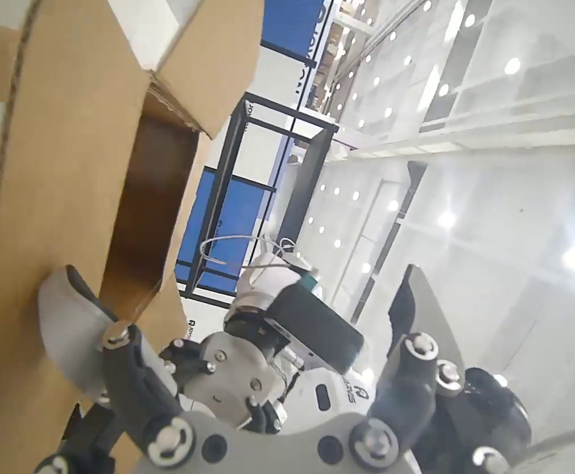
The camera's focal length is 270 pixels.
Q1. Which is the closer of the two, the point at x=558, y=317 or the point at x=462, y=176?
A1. the point at x=558, y=317

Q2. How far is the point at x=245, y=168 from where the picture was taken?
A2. ~3.12m

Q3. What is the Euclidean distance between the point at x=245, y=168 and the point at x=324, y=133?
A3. ~2.22m

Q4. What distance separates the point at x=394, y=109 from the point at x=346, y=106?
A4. ~1.18m

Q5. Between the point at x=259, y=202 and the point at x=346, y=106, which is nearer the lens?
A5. the point at x=259, y=202

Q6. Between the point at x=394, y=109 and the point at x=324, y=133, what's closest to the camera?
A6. the point at x=324, y=133

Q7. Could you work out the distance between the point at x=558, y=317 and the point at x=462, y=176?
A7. ~2.78m

